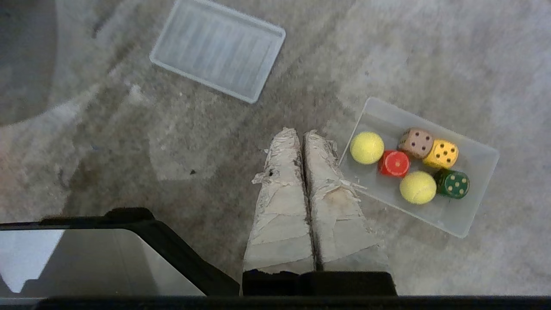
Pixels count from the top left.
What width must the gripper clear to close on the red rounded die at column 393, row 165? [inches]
2.3 inches
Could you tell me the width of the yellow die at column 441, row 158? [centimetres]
5.2 centimetres
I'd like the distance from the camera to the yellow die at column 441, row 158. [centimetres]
53.5 centimetres
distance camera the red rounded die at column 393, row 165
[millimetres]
541 millimetres
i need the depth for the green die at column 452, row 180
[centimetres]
52.9 centimetres
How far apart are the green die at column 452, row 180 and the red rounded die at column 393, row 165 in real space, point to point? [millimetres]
116 millimetres
